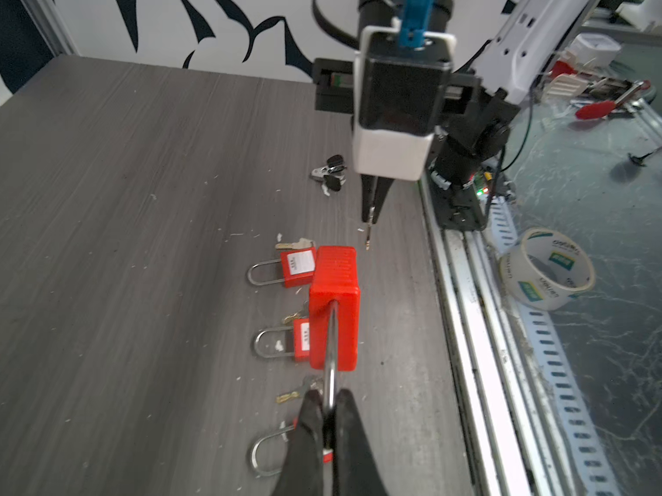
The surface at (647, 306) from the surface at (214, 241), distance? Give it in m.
About 0.575 m.
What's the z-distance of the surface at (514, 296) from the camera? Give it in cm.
About 37.8 cm.
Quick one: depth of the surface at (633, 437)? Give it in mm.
About 306 mm.
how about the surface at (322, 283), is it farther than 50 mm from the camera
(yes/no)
Yes.
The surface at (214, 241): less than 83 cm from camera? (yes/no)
Yes.
